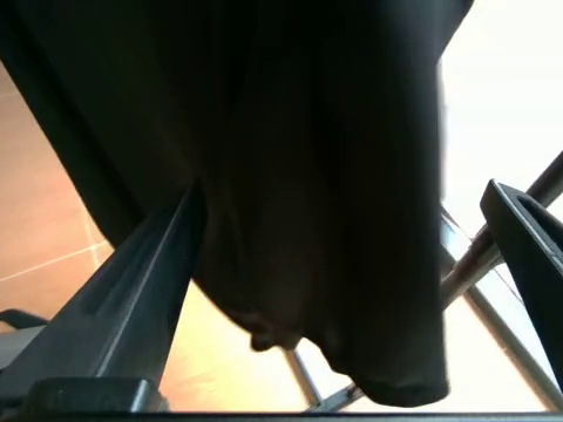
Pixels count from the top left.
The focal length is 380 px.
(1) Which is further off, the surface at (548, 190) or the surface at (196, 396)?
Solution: surface at (196, 396)
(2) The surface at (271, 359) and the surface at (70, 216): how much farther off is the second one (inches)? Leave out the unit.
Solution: 8.1
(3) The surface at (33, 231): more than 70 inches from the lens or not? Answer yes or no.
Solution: No.
